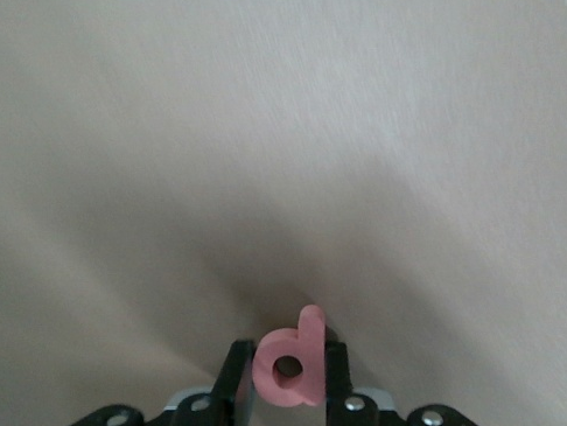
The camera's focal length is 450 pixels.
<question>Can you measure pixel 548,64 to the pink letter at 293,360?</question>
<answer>It's about 13.2 centimetres.</answer>
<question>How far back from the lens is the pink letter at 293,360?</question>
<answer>The depth is 15.6 centimetres.</answer>
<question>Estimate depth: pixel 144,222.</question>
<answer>Looks like 16.2 centimetres.</answer>
